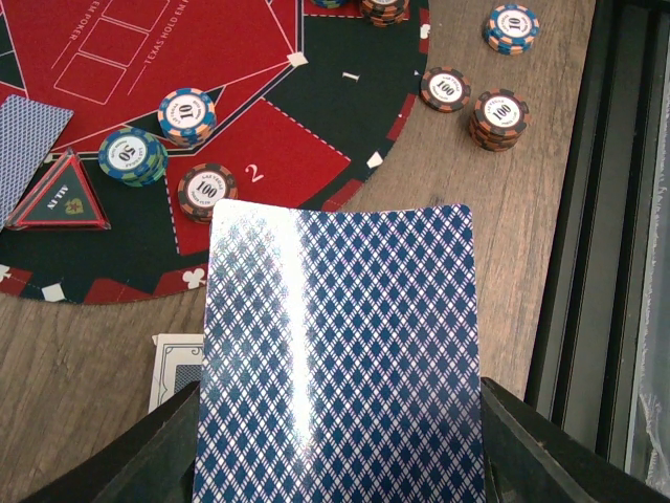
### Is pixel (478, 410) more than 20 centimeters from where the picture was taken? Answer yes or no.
No.

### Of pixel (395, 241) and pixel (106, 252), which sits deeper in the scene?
pixel (106, 252)

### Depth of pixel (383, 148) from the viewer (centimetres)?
30.5

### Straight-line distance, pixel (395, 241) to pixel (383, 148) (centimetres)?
22.9

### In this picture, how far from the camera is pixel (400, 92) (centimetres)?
31.8

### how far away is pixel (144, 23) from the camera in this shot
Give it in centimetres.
33.4

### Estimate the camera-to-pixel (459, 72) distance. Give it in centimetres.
32.3

